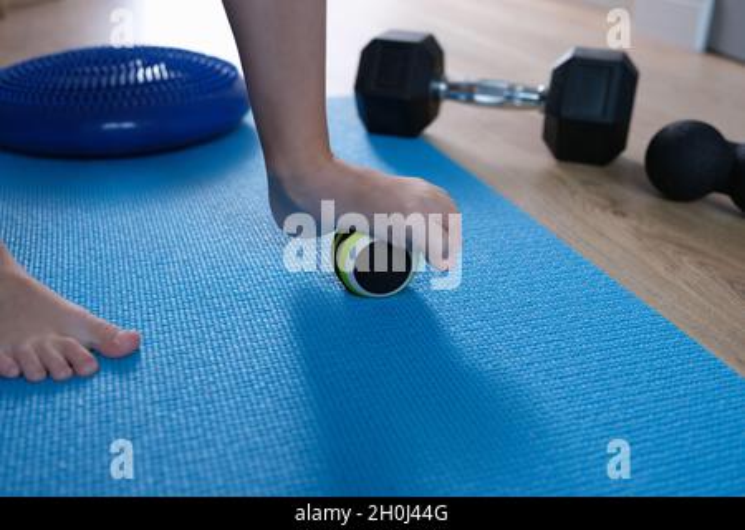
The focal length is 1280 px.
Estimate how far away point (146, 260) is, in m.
1.090
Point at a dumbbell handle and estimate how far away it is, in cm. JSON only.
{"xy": [492, 93], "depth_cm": 136.3}
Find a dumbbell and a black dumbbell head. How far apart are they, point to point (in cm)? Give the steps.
Dumbbell: pixel (565, 101), depth ≈ 130.2 cm
Black dumbbell head: pixel (590, 106), depth ≈ 129.3 cm
Difference across the image ≈ 2.5 cm
Depth difference = 130.2 - 129.3 = 0.9 cm
Distance = √(difference across the image² + depth difference²) = √(2.5² + 0.9²) = 2.7 cm
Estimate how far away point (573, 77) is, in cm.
129.8
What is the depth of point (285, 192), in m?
1.033
